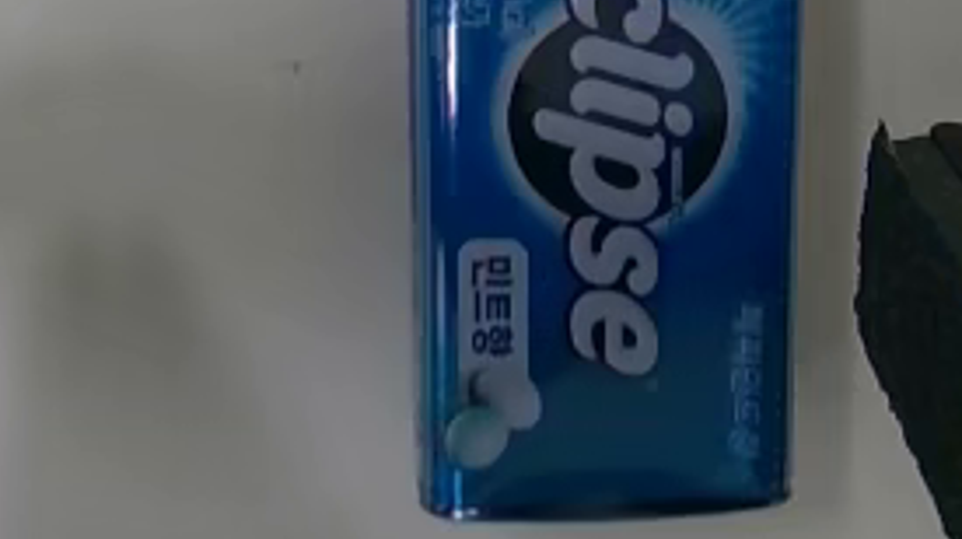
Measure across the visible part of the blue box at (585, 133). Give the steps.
True size ≈ 3.8 cm
Edges: (414, 133), (795, 133)
Size in the image = 795 - 414 = 381 px
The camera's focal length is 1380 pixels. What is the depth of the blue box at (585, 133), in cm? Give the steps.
Distance = focal length * true size / size in the image = 1380 * 3.8 / 381 = 13.8 cm
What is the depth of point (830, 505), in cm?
16.2
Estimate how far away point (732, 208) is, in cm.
13.7
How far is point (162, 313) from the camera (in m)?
0.154
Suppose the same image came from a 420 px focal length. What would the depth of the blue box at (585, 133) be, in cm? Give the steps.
Distance = focal length * true size / size in the image = 420 * 3.8 / 381 = 4.2 cm
